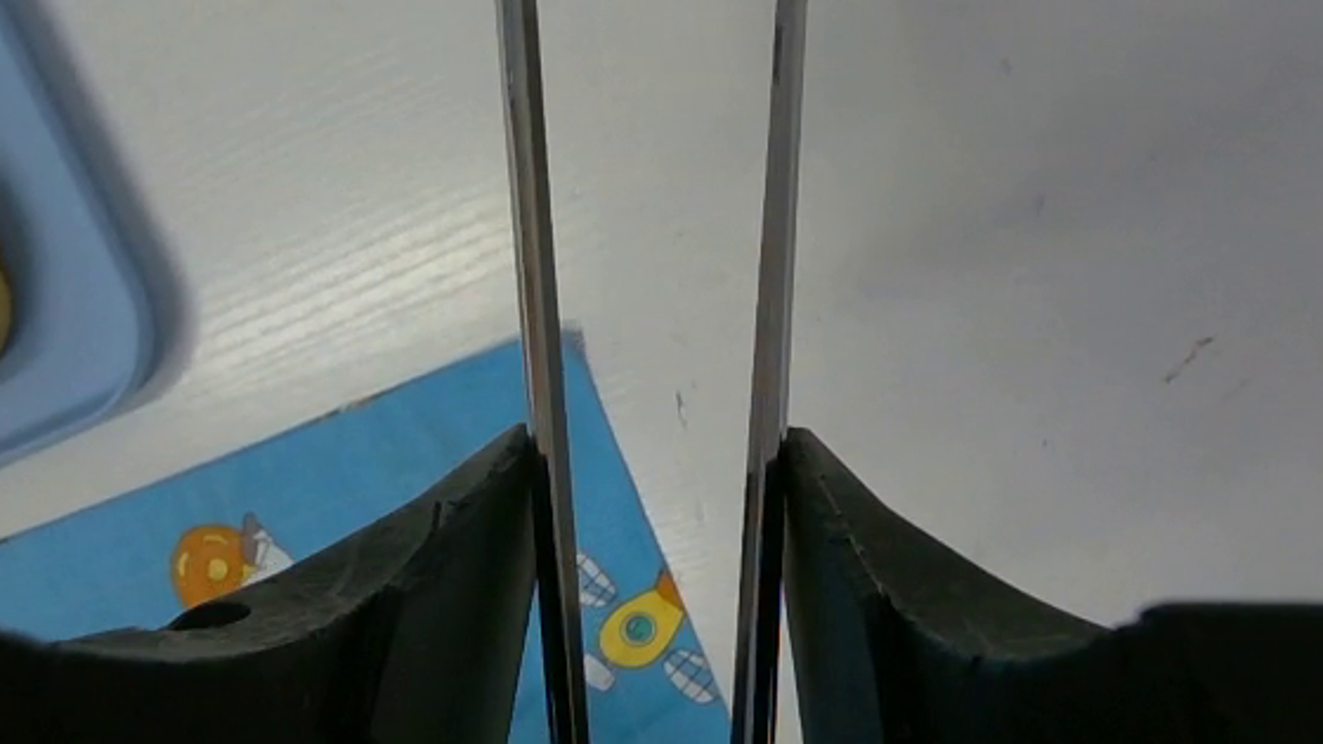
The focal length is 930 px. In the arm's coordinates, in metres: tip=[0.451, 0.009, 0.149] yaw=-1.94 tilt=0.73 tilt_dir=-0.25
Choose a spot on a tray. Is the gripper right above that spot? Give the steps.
Tray: pixel (74, 291)
Spot straight below the gripper: (727, 328)
Error right in the picture ≈ -0.210 m
Error up in the picture ≈ 0.011 m
Picture right, in the arm's axes = (cos(yaw), sin(yaw)) = (cos(-1.94), sin(-1.94)) = (-0.361, -0.933)
Picture up, in the arm's axes = (-sin(yaw), cos(yaw)) = (0.933, -0.361)
Move = error right × picture right + error up × picture up = -0.210 × (-0.361, -0.933) + 0.011 × (0.933, -0.361) = (0.086, 0.192) m
New position = tip + move = (0.451, 0.009) + (0.086, 0.192) = (0.537, 0.201) m
Length of the move = √(0.086² + 0.192²) = 0.210 m
Lined up (within 0.02 m)? 0.210 ≥ 0.02, so no
